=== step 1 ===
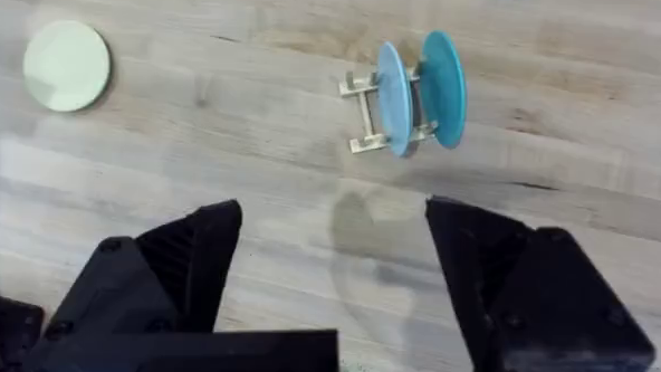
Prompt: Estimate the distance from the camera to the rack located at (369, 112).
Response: 18.7 inches

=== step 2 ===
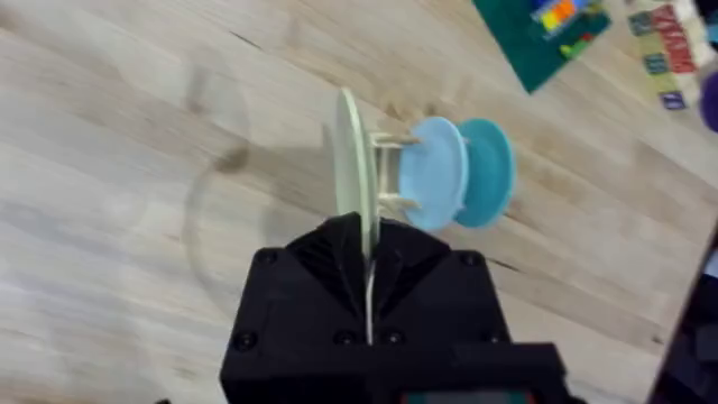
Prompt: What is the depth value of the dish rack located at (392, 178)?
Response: 18.3 inches

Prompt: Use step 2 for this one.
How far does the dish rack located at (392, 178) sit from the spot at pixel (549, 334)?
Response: 12.5 inches

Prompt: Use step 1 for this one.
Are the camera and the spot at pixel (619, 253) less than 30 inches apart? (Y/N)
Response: Y

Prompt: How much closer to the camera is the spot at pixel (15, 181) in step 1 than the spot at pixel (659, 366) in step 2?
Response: 4.1 inches

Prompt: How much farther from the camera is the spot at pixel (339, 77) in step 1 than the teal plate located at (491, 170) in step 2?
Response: 3.4 inches

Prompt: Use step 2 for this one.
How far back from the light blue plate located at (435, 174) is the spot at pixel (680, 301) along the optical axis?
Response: 9.0 inches

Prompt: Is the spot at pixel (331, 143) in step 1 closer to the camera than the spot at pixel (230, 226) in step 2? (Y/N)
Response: N

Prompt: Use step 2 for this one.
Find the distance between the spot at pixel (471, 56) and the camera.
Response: 19.2 inches

